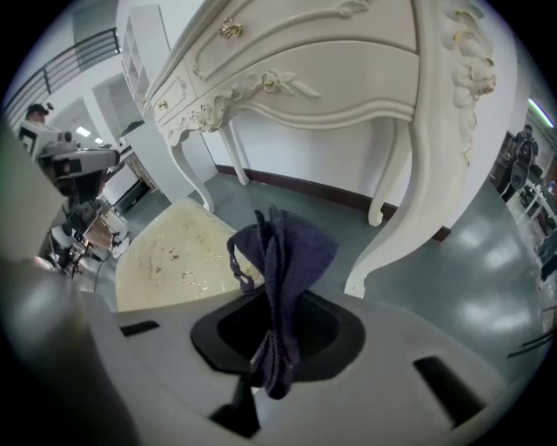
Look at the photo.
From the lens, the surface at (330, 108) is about 110 mm away.
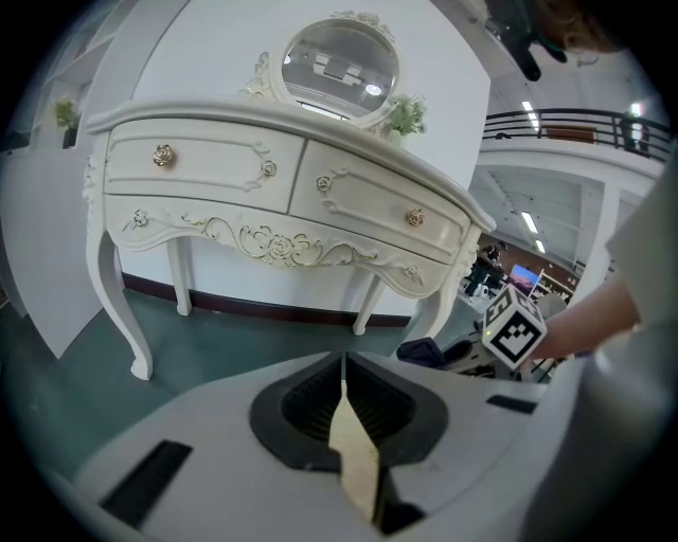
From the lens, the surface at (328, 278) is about 811 mm away.
